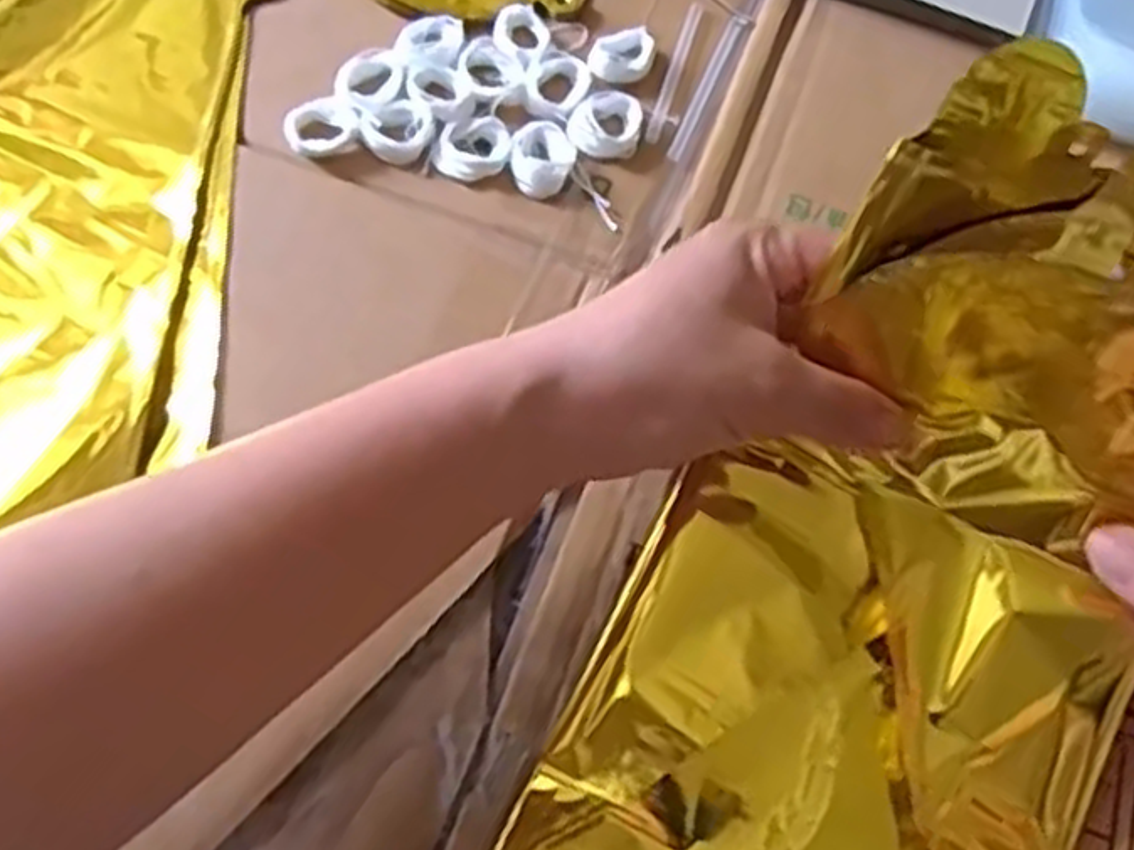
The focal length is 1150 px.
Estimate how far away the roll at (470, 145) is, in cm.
45.3
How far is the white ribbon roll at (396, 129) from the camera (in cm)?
45.3
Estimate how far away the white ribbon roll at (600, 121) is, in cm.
46.1
